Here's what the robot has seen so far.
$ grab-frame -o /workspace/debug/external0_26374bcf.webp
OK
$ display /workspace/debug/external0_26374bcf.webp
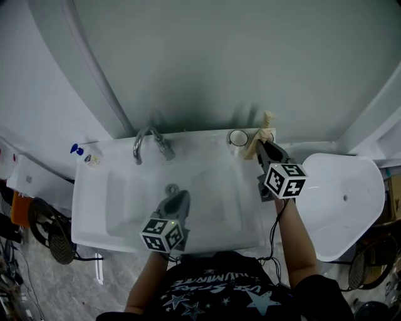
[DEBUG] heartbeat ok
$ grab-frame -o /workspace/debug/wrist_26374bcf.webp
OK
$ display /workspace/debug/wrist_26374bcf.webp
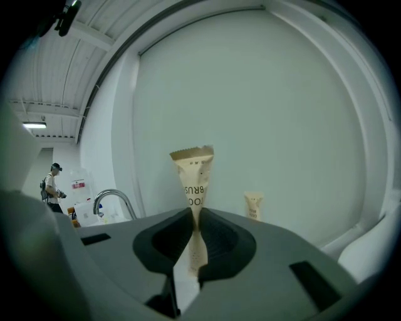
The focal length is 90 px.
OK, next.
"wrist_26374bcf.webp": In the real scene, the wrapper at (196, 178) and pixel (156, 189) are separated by 20 in, point to point.
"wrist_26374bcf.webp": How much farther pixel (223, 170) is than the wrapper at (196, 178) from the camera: 11 in.
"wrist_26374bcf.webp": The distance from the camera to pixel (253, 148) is 13 in.
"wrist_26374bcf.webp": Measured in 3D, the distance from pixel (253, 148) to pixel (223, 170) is 6 in.
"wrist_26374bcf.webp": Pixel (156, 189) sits 20 in from the camera.
